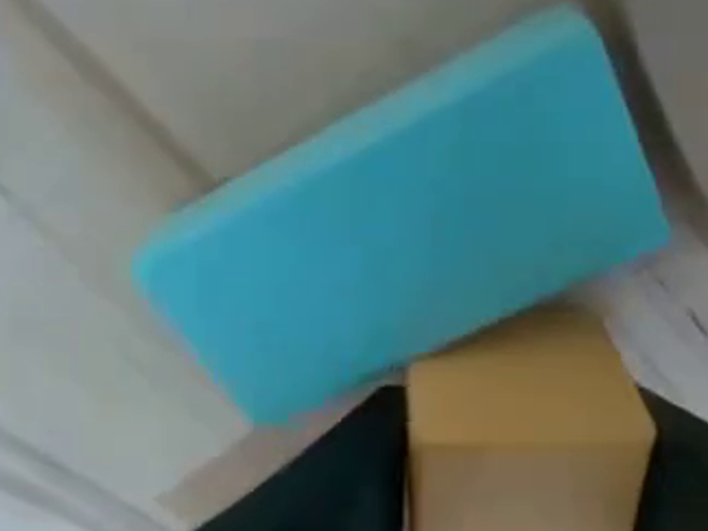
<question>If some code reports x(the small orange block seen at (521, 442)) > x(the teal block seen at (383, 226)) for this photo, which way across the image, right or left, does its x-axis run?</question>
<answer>right</answer>
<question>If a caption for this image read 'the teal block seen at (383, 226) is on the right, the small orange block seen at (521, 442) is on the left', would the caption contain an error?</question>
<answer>yes</answer>
